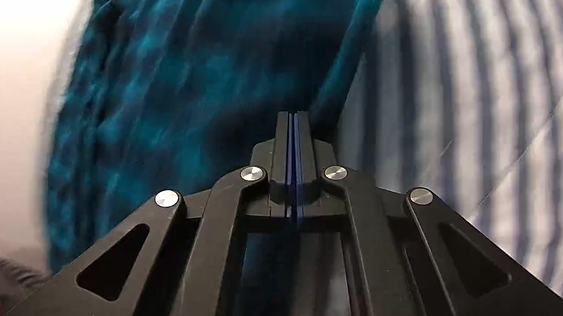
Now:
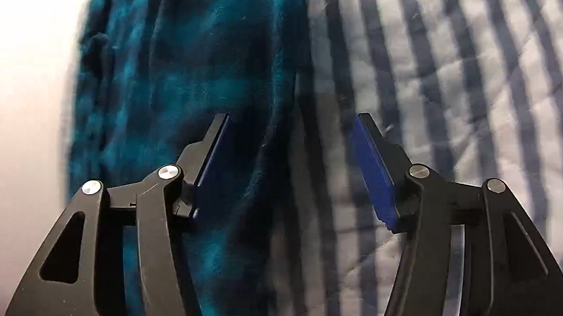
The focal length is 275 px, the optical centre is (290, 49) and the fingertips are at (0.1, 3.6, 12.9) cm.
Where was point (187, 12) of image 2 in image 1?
out of view
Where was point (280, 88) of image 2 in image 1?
[340, 93]
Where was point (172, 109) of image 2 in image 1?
[212, 94]
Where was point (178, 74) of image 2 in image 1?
[226, 57]
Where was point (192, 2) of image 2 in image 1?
out of view
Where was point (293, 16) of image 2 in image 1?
[369, 22]
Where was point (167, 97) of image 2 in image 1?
[207, 80]
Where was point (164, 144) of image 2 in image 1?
[198, 131]
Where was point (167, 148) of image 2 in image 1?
[201, 136]
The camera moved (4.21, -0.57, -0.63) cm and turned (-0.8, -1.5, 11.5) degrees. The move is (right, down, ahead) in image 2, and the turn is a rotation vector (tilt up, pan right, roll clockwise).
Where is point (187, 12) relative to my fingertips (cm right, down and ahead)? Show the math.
In image 1: out of view, so can't triangulate
Depth ≈ 18.9 cm
Right of the camera ≈ -7.6 cm
Down from the camera ≈ -2.7 cm
From the fingertips = (right, down, depth) - fingertips = (-7.6, -2.7, 18.9) - (0.1, 3.6, 12.9) = (-7.7, -6.3, 6.0) cm
Between the fingers? no
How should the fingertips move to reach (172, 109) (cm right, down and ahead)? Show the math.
In image 1: (212, 94)
Lens distortion: too large to triangulate
Depth ≈ 16.9 cm
Right of the camera ≈ -7.9 cm
Down from the camera ≈ 4.0 cm
From the fingertips = (right, down, depth) - fingertips = (-7.9, 4.0, 16.9) - (0.1, 3.6, 12.9) = (-8.0, 0.4, 4.0) cm
Between the fingers? no
